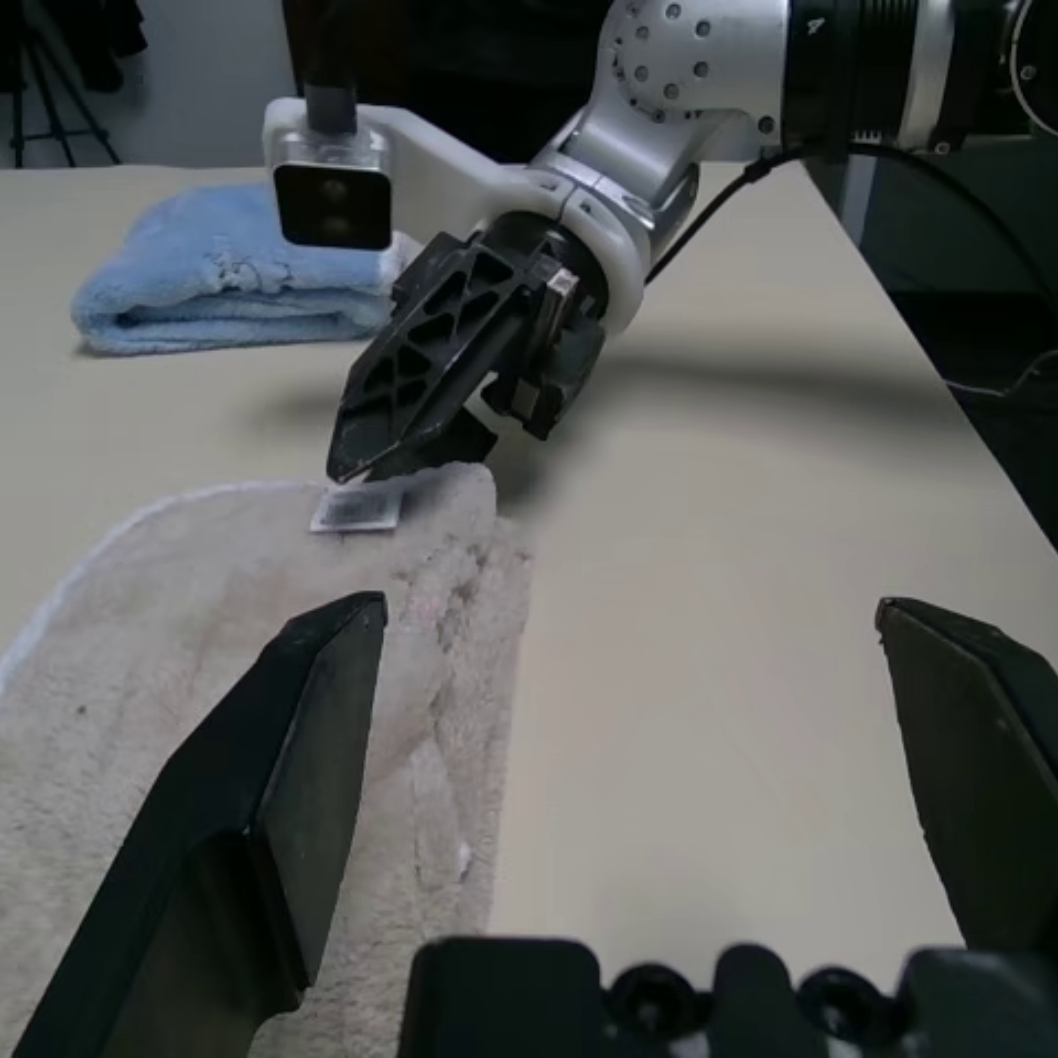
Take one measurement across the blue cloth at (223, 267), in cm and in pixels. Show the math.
True span: about 15.5 cm
Edges: (90, 277), (400, 254)
Span in the image = sqrt((400 - 90)^2 + (277 - 254)^2) = 311 px
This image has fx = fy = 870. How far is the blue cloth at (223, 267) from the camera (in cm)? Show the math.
Distance = focal length * true span / span in the image = 870 * 15.5 / 311 = 43.4 cm
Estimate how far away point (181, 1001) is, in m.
0.07
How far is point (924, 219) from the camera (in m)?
1.85
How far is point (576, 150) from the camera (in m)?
0.31
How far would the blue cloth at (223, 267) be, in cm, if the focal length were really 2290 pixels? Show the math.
Distance = focal length * true span / span in the image = 2290 * 15.5 / 311 = 114.1 cm
